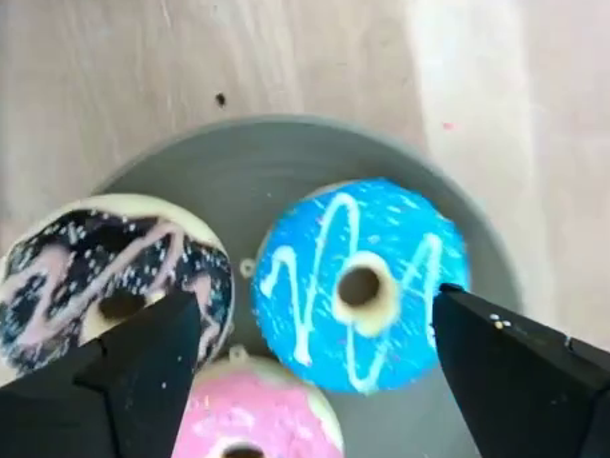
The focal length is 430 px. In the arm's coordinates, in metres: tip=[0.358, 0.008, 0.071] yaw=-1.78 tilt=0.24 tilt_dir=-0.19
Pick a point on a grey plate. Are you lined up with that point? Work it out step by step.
Grey plate: at (240, 168)
Going straight down, the gripper lands at: (307, 269)
Gap right in the picture ≈ -0.025 m
Gap up in the picture ≈ 0.034 m
Picture right, in the arm's axes = (cos(yaw), sin(yaw)) = (cos(-1.78), sin(-1.78)) = (-0.208, -0.978)
Picture up, in the arm's axes = (-sin(yaw), cos(yaw)) = (0.978, -0.208)
Move = gap right × picture right + gap up × picture up = -0.025 × (-0.208, -0.978) + 0.034 × (0.978, -0.208) = (0.038, 0.017) m
Target = tip + move = (0.358, 0.008) + (0.038, 0.017) = (0.396, 0.025) m
Length of the move = √(0.038² + 0.017²) = 0.042 m
Lined up (within 0.02 m)? 0.042 ≥ 0.02, so no
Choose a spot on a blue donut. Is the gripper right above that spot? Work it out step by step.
Blue donut: at (366, 224)
Going straight down, the gripper lands at: (307, 269)
Gap right in the picture ≈ 0.019 m
Gap up in the picture ≈ 0.015 m
Picture right, in the arm's axes = (cos(yaw), sin(yaw)) = (cos(-1.78), sin(-1.78)) = (-0.208, -0.978)
Picture up, in the arm's axes = (-sin(yaw), cos(yaw)) = (0.978, -0.208)
Move = gap right × picture right + gap up × picture up = 0.019 × (-0.208, -0.978) + 0.015 × (0.978, -0.208) = (0.011, -0.022) m
Target = tip + move = (0.358, 0.008) + (0.011, -0.022) = (0.369, -0.014) m
Length of the move = √(0.011² + (-0.022)²) = 0.025 m
Lined up (within 0.02 m)? 0.025 ≥ 0.02, so no
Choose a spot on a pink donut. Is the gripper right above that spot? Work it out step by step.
Pink donut: at (259, 417)
Going straight down, the gripper lands at: (307, 269)
Gap right in the picture ≈ -0.016 m
Gap up in the picture ≈ -0.055 m
Picture right, in the arm's axes = (cos(yaw), sin(yaw)) = (cos(-1.78), sin(-1.78)) = (-0.208, -0.978)
Picture up, in the arm's axes = (-sin(yaw), cos(yaw)) = (0.978, -0.208)
Move = gap right × picture right + gap up × picture up = -0.016 × (-0.208, -0.978) + (-0.055) × (0.978, -0.208) = (-0.050, 0.027) m
Target = tip + move = (0.358, 0.008) + (-0.050, 0.027) = (0.308, 0.035) m
Length of the move = √((-0.050)² + 0.027²) = 0.057 m
Lined up (within 0.02 m)? 0.057 ≥ 0.02, so no
